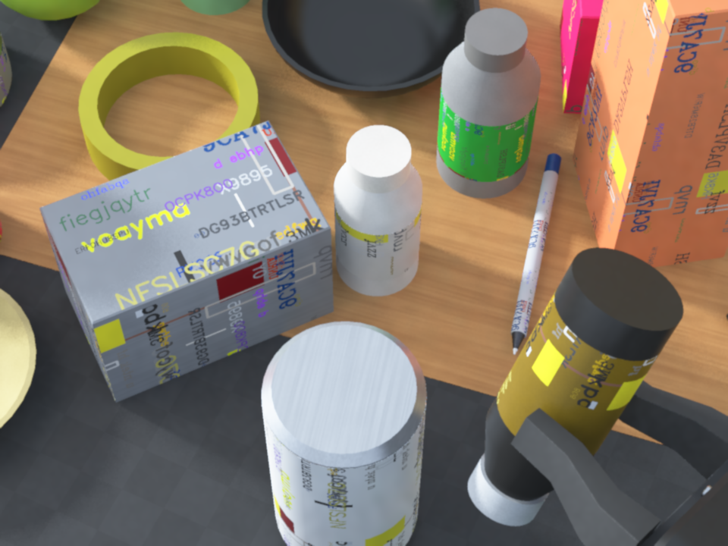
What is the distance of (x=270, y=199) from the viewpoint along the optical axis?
696mm

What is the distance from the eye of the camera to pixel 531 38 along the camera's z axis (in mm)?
850

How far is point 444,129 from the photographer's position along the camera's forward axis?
764 millimetres

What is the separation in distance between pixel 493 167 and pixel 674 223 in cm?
9.7

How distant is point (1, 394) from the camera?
2.361 feet

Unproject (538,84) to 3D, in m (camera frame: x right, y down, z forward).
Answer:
(0.087, -0.093, 0.738)

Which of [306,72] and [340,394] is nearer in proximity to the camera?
[340,394]

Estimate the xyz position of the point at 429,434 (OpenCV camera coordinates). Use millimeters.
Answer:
(32, 78, 716)

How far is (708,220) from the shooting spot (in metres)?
0.74

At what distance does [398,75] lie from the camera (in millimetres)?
830

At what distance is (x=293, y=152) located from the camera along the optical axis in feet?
2.65

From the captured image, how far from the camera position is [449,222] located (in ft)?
2.56

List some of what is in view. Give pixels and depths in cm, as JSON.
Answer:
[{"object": "can", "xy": [345, 436], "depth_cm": 58.0}]

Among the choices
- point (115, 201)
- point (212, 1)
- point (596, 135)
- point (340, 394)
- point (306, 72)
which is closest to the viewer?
point (340, 394)

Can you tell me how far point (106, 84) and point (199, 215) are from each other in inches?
5.99

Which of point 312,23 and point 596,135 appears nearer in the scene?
point 596,135

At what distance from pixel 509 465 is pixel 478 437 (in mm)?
156

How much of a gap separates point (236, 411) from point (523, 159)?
0.20 m
